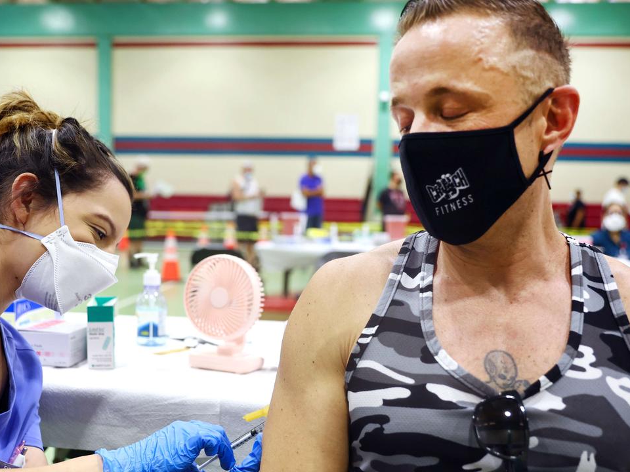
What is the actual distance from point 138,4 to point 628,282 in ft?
46.6

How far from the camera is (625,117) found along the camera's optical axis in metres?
13.7

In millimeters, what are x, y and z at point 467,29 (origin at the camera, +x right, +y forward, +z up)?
(249, 1019, 338)

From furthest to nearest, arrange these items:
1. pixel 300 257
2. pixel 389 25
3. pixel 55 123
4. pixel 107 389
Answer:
pixel 389 25 → pixel 300 257 → pixel 107 389 → pixel 55 123

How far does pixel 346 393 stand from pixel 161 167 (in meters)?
13.8

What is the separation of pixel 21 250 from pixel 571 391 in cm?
133

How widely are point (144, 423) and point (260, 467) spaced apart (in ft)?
3.34

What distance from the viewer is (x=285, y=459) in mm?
1096

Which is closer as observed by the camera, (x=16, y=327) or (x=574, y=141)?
(x=16, y=327)

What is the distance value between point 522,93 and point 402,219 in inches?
240

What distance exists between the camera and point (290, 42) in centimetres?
1385

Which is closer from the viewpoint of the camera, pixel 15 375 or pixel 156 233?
pixel 15 375

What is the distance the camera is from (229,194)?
46.0ft

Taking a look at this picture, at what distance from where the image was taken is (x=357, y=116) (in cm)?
1386

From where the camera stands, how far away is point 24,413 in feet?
5.70

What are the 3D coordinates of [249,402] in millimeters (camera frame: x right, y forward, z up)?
(-209, 1964, -530)

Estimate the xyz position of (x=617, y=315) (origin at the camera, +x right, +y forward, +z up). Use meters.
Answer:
(0.52, 1.07, -0.14)

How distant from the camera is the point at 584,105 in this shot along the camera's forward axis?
13443mm

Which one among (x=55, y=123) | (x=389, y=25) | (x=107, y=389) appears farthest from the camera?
(x=389, y=25)

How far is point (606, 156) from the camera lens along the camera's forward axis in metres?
13.8

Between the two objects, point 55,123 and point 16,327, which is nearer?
point 55,123

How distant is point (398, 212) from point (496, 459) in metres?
9.43

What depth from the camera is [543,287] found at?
1156 millimetres
